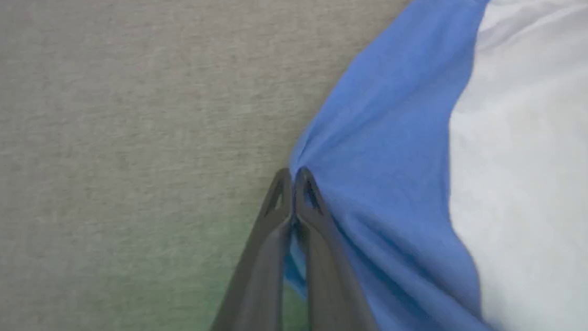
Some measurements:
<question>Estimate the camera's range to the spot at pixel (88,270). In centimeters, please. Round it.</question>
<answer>11 cm</answer>
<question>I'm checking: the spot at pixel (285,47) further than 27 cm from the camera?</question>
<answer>No</answer>
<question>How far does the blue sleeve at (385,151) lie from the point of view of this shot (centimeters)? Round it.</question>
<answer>11 cm</answer>
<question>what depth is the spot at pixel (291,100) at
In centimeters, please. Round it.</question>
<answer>12 cm</answer>
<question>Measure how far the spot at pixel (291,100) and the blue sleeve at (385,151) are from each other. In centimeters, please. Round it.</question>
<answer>5 cm</answer>
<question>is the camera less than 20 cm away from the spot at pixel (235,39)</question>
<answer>Yes</answer>
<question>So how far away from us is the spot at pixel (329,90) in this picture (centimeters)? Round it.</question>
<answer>12 cm</answer>
